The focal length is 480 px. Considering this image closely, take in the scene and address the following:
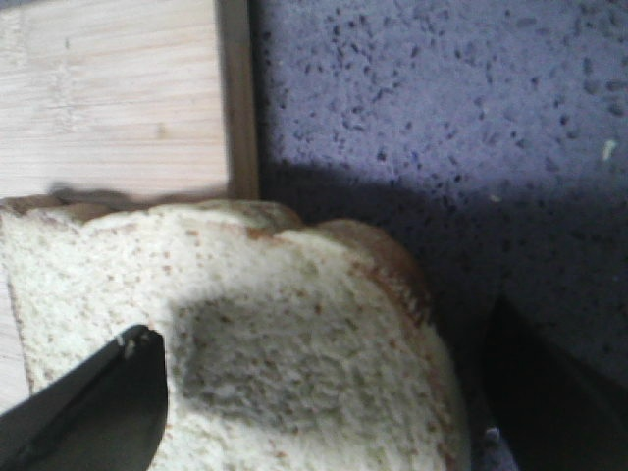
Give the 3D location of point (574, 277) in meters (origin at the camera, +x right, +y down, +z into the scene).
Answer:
(0.064, 0.013, 0.118)

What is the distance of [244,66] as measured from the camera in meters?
0.14

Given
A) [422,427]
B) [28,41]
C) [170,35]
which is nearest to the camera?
[422,427]

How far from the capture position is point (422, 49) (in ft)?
0.41

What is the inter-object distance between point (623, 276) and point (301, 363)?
0.256 ft

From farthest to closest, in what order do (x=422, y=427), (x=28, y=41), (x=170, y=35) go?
(x=28, y=41), (x=170, y=35), (x=422, y=427)

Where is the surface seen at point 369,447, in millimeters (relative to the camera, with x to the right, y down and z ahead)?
(14, 52, 113)

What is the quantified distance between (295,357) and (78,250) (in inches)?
2.99

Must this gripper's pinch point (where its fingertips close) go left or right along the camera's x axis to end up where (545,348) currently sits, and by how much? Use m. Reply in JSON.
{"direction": "right", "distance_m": 0.042}

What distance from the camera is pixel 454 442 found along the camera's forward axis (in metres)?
0.11

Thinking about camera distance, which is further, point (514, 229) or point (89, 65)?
point (89, 65)

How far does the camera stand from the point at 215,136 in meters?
0.14

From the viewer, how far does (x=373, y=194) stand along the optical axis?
0.447 ft

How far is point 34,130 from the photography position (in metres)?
0.17

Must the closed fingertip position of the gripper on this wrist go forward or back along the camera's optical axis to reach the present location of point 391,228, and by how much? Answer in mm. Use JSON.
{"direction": "forward", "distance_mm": 19}

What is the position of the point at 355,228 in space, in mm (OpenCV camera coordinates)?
(11, 1, 118)

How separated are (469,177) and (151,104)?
0.09 metres

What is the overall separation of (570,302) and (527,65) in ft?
0.19

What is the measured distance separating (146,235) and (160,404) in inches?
1.72

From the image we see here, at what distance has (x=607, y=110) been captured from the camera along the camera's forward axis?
0.360 ft

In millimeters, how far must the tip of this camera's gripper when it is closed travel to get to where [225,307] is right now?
28

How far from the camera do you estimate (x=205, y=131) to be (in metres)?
0.14

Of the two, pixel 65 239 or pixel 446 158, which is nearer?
pixel 446 158

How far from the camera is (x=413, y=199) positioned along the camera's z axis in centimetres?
13.2

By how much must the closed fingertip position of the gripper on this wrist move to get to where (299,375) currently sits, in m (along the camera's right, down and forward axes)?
(-0.006, 0.005, 0.001)

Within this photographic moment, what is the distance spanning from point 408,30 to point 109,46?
0.291 feet

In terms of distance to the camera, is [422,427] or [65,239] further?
[65,239]
